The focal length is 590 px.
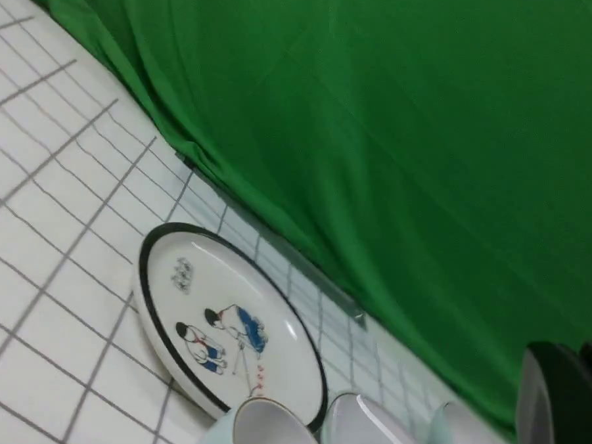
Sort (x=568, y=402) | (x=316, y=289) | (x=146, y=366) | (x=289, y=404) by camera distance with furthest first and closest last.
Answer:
(x=316, y=289) > (x=289, y=404) > (x=146, y=366) > (x=568, y=402)

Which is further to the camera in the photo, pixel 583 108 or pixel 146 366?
pixel 583 108

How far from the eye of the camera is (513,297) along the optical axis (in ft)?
2.474

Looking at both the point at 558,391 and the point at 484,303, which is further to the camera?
the point at 484,303

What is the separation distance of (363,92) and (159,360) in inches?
14.30

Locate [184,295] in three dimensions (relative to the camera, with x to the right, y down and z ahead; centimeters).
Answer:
(-8.3, 5.5, 45.3)

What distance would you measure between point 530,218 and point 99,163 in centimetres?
48.7

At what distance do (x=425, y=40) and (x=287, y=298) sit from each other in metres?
0.299

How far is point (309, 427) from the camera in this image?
0.433 metres

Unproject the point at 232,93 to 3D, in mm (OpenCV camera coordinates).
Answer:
(-65, -133, 628)

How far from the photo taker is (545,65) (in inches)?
24.12

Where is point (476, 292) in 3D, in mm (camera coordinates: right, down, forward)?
(233, 91, 750)

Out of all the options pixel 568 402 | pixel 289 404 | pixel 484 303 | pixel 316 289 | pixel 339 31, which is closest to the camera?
pixel 568 402

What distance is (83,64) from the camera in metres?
0.585

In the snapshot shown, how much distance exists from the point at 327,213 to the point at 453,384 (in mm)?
315

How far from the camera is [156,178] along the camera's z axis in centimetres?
55.0

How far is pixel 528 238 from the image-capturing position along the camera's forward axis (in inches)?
28.04

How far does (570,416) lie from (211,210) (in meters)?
0.523

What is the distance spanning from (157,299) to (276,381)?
11.5cm

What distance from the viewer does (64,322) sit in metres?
0.358

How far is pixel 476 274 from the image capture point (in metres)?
0.737

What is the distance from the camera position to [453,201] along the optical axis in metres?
0.689

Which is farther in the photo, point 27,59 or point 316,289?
point 316,289
